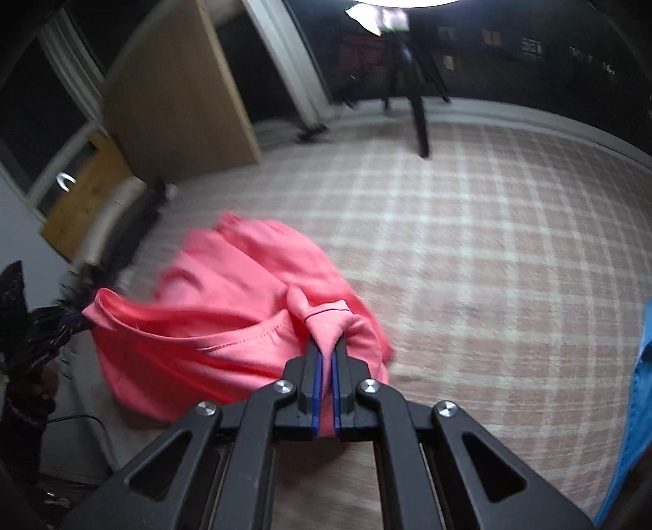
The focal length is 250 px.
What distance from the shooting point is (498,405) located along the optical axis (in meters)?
0.160

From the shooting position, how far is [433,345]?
21.2 centimetres

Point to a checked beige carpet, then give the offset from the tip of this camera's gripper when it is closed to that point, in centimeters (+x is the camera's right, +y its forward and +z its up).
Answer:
(489,253), offset (18.1, 10.7, 5.9)

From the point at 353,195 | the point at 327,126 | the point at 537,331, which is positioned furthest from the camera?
the point at 327,126

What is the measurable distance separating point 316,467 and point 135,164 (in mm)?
876

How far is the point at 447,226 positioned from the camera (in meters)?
0.274

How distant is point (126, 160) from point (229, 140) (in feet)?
1.564

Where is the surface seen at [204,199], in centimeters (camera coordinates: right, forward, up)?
(-26.9, 50.5, 16.4)

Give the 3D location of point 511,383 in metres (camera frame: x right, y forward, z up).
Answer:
(0.168, 0.165, -0.099)

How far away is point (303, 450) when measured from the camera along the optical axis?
0.198 metres

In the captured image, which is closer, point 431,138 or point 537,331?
point 537,331

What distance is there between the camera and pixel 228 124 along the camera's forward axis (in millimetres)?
406

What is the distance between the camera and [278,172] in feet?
1.556

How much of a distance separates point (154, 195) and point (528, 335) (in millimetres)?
772

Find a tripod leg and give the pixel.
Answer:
[419,122]

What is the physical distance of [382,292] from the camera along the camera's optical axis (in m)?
0.261

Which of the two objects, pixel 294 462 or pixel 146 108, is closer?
pixel 294 462

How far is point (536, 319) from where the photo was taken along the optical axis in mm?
181

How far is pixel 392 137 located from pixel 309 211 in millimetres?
224
